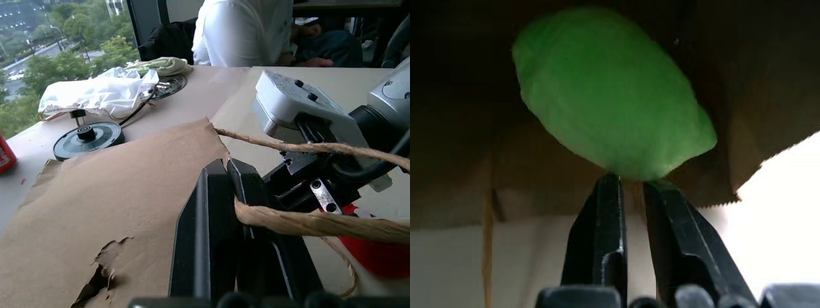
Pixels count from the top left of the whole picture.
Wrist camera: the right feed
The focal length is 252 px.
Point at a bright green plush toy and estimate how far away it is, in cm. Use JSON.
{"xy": [609, 89], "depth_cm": 8.9}
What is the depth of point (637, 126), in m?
0.087
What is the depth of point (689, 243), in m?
0.063
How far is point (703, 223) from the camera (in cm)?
6.8
